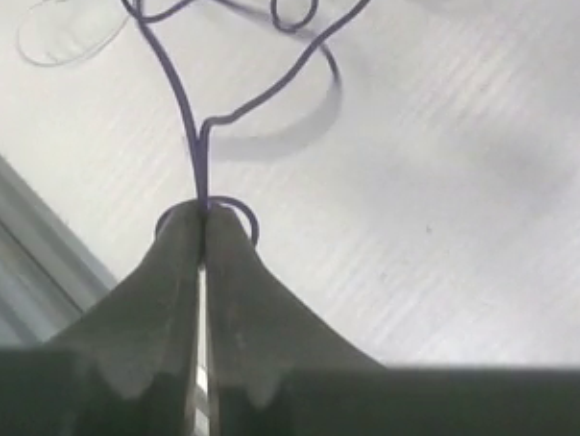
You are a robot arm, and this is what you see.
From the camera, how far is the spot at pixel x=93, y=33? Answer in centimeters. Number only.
29.7
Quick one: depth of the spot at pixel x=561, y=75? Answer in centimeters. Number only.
24.5
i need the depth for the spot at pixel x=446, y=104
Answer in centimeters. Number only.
25.7
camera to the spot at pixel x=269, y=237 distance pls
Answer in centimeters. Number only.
28.5
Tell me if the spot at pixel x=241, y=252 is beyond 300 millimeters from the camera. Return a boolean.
False
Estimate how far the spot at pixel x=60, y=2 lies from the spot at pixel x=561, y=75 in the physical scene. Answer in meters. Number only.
0.196
